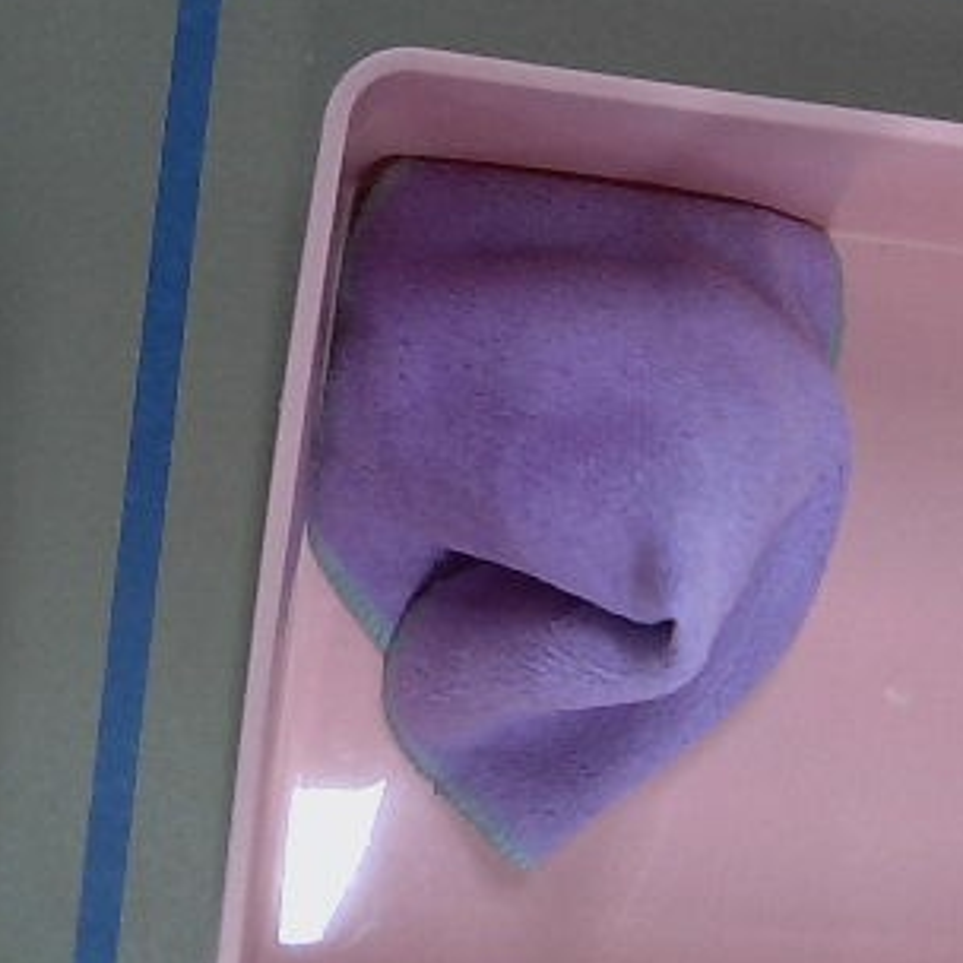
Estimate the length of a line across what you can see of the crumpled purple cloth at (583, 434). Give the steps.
True span ≈ 16.0 cm
Opposite edges: (520, 859), (621, 185)
Span in pixels = √((621 - 520)² + (859 - 185)²) = 682 px
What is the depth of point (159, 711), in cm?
35.4
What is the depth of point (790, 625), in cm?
34.8
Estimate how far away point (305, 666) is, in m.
0.35
